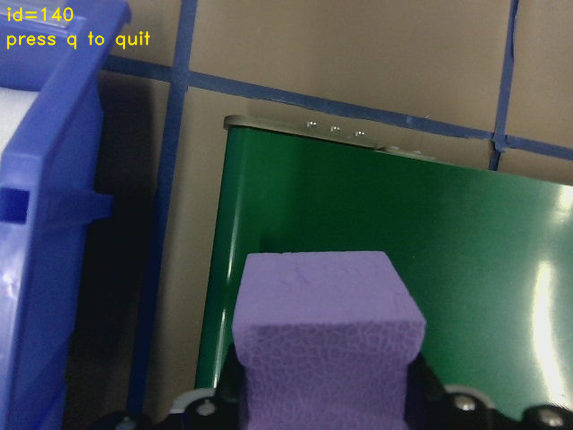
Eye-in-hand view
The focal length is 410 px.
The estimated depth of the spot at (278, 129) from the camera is 21.2 cm.
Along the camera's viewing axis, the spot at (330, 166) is 22.1 cm out.
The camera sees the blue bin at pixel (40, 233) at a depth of 13.3 cm.
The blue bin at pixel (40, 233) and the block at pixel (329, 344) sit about 9.9 cm from each other.
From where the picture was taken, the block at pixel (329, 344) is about 13.2 cm away.
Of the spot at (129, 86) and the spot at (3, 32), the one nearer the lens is the spot at (3, 32).
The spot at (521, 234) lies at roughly 24.9 cm from the camera.
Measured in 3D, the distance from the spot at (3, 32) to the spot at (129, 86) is 7.7 cm.
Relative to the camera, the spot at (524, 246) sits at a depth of 25.0 cm.
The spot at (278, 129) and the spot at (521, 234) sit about 16.0 cm from each other.
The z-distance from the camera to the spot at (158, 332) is 26.8 cm.
